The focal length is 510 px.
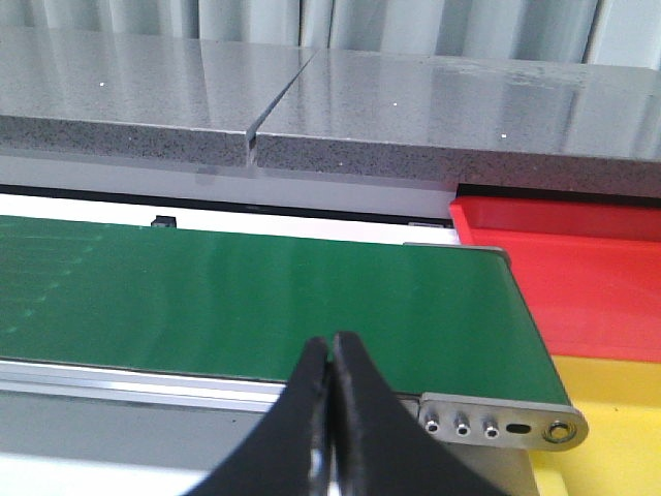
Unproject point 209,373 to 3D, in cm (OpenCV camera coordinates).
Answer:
(-5.9, 6.9, 25.7)

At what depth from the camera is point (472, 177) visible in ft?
1.716

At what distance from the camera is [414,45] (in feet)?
3.536

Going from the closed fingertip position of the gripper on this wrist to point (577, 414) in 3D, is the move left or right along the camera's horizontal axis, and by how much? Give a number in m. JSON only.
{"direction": "right", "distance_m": 0.117}

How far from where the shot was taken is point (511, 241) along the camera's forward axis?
1.765ft

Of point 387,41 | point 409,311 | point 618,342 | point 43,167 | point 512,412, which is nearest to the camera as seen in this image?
point 512,412

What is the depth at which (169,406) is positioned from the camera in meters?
0.269

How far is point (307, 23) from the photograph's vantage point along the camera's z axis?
106.0 centimetres

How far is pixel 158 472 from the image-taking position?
285 mm

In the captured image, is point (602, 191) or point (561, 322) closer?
point (561, 322)

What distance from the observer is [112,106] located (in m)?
0.579

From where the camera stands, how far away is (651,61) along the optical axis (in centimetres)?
100.9

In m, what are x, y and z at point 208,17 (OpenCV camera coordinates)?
(-0.251, -0.462, 1.080)

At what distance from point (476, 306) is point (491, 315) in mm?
11

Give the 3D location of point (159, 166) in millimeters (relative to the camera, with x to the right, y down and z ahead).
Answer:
(-182, -75, 556)

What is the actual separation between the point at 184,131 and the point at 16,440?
12.68 inches

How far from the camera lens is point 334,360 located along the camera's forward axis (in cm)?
10.0

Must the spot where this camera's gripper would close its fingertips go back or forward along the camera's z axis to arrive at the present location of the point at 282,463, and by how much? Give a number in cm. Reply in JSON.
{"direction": "back", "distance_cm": 5.0}

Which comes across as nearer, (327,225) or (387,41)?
(327,225)

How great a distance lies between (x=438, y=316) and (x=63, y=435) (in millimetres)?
232

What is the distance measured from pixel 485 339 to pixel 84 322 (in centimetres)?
22.6

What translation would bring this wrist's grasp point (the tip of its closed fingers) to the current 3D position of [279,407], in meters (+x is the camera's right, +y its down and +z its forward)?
(-0.011, -0.004, -0.034)

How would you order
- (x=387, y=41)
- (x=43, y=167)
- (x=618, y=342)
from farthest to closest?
1. (x=387, y=41)
2. (x=43, y=167)
3. (x=618, y=342)

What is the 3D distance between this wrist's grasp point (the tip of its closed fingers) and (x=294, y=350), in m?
0.161

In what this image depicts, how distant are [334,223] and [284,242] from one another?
19.0cm

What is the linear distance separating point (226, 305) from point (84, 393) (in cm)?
8.7

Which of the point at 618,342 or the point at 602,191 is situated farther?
the point at 602,191
